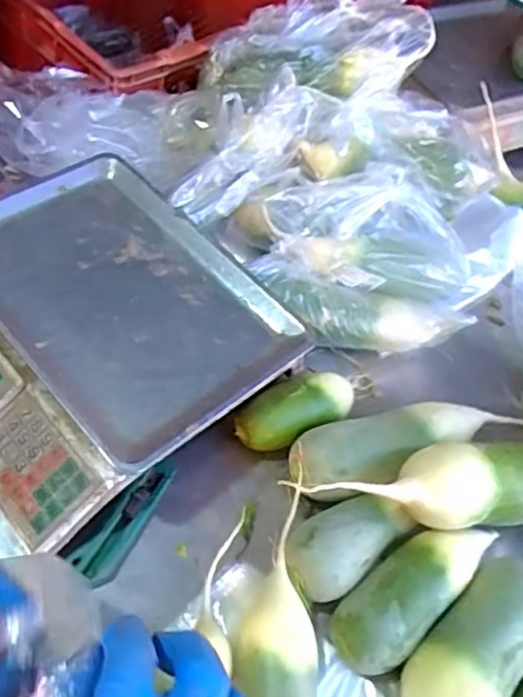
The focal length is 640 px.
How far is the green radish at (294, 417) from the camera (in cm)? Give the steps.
Endpoints: (238, 438), (349, 380)
True span ≈ 12.7 cm
Apparent span = √((349 − 238)² + (438 − 380)²) = 125 px
Distance from the camera = focal length × true span ÷ apparent span = 640 × 12.7 ÷ 125 = 65.0 cm
